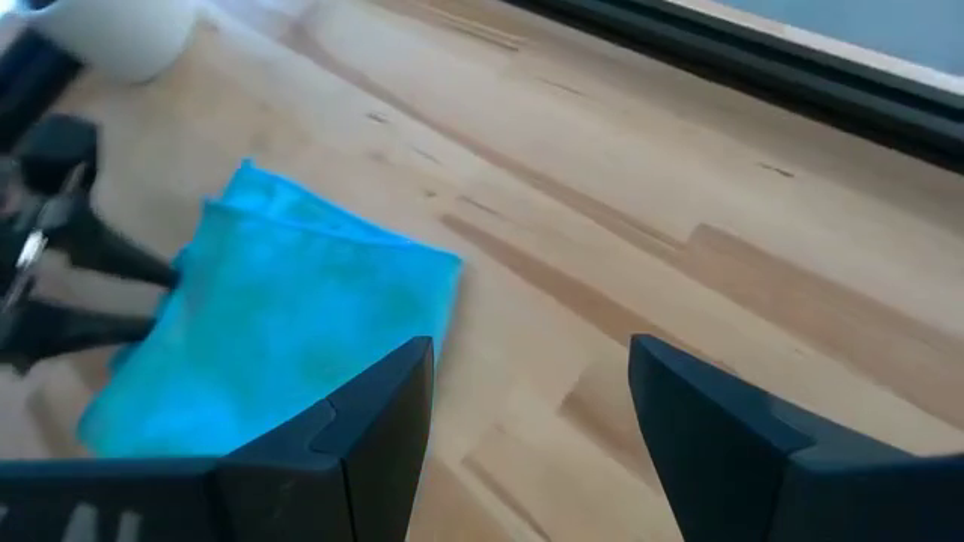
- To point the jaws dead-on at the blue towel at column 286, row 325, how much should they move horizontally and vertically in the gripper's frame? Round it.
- Left by 13 cm and down by 7 cm.
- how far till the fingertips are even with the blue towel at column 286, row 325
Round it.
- About 16 cm.
